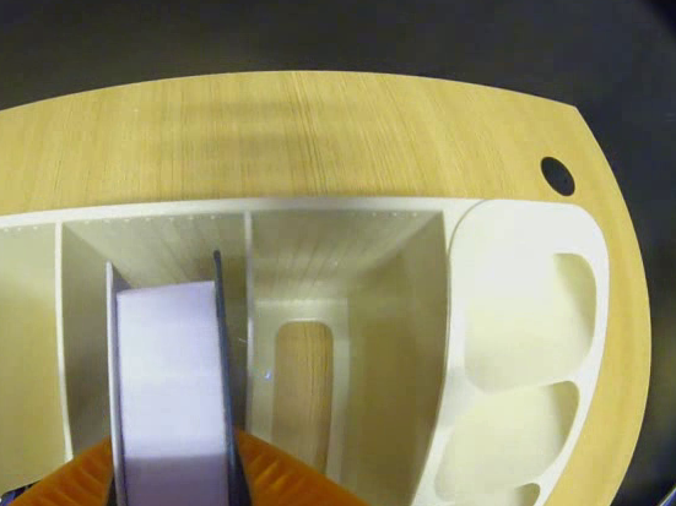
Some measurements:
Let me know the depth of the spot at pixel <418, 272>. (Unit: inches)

7.6 inches, roughly.

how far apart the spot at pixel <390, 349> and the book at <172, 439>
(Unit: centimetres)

About 15.0 centimetres, straight-line.

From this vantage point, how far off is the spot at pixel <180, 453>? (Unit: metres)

About 0.103 metres.

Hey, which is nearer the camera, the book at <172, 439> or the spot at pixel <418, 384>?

It's the book at <172, 439>.

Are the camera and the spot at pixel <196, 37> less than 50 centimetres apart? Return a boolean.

True

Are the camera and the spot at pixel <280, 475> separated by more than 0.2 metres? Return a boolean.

False

